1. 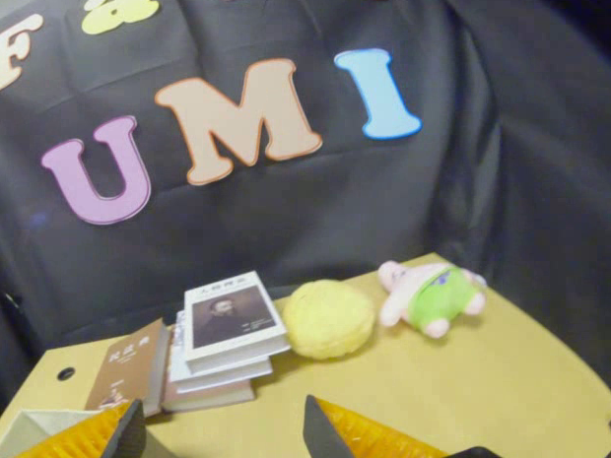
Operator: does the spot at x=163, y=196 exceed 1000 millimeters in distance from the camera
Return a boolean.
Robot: false
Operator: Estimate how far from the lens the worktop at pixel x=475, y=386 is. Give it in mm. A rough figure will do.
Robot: 414 millimeters
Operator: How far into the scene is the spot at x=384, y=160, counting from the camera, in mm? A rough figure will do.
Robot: 899 millimeters
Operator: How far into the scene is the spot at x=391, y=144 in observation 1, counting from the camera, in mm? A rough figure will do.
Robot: 893 millimeters
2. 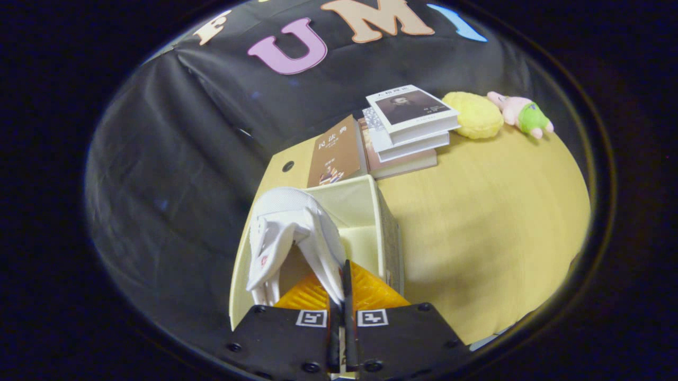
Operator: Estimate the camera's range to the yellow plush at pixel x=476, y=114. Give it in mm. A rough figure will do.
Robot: 271 millimeters
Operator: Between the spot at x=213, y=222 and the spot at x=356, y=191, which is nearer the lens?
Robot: the spot at x=356, y=191
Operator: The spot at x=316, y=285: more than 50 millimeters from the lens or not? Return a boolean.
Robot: true
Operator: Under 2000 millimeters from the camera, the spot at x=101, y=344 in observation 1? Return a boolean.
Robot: true
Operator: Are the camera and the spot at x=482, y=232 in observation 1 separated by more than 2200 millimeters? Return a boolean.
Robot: false
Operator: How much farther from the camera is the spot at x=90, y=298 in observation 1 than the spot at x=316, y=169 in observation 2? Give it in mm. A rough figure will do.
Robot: 365 millimeters
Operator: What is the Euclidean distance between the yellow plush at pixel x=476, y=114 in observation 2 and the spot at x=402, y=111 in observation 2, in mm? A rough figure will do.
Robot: 188 millimeters
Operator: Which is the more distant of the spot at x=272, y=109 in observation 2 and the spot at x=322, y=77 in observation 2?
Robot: the spot at x=272, y=109 in observation 2
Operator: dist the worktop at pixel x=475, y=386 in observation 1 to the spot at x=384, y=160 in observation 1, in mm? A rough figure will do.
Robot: 695 millimeters
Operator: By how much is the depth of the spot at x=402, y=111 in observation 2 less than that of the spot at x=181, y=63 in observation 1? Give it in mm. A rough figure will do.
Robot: 402 millimeters
